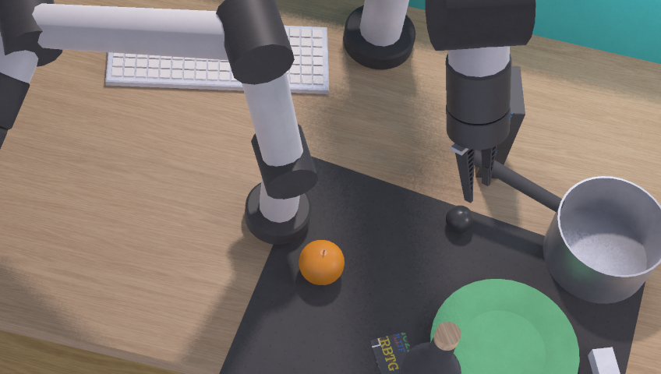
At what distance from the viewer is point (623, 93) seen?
6.552ft

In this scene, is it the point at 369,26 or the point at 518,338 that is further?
the point at 369,26

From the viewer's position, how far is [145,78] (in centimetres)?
189.7

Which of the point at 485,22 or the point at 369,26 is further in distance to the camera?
the point at 369,26

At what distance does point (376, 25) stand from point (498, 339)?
21.35 inches

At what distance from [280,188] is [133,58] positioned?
1.366ft

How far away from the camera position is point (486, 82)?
4.364 ft

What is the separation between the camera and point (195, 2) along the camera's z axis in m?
2.004

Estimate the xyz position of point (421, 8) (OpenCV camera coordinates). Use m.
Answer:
(0.157, -0.307, 2.047)

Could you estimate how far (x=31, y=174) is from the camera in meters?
1.802

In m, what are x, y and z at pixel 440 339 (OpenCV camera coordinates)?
(0.129, 0.180, 1.399)

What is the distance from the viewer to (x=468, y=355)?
1.717 metres

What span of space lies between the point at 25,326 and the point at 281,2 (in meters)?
0.710

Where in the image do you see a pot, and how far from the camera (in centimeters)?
[596, 234], 184.5 centimeters

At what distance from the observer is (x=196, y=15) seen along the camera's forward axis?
1.417 metres

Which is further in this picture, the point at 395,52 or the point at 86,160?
the point at 395,52

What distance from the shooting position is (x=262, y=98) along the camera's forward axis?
57.88 inches

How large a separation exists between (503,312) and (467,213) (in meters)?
0.157
